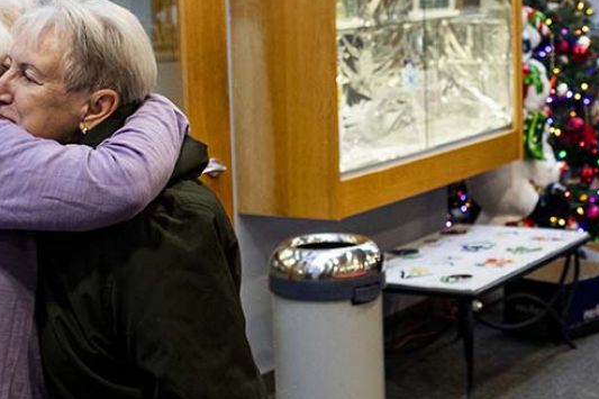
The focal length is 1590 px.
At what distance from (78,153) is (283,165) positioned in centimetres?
335

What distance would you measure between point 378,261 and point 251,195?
0.72 metres

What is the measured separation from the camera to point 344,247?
5141 mm

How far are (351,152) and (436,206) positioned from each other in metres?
1.55

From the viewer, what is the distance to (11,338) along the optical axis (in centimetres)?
235

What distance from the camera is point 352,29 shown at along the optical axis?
5.77 m

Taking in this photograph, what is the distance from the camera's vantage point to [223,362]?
89.3 inches

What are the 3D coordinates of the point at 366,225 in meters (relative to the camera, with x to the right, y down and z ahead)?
(0.28, 0.11, 6.69)

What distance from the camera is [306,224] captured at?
6.15 metres

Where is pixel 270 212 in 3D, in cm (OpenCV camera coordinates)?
(-10, 5, 565)

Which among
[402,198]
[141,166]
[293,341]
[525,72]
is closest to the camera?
[141,166]

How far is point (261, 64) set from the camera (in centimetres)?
554

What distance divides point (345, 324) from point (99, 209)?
292 cm

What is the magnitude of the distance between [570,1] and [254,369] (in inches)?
228

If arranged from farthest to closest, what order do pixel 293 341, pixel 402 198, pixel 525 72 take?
1. pixel 525 72
2. pixel 402 198
3. pixel 293 341

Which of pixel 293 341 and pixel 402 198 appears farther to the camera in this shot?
pixel 402 198

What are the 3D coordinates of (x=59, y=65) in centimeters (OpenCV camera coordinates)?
(-34, -19, 230)

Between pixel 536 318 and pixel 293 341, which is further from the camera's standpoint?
pixel 536 318

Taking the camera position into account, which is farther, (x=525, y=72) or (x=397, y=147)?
(x=525, y=72)

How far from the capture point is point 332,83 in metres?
5.43

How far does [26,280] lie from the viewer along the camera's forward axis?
235 cm

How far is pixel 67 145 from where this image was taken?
230 cm

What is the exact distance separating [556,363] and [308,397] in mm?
1552
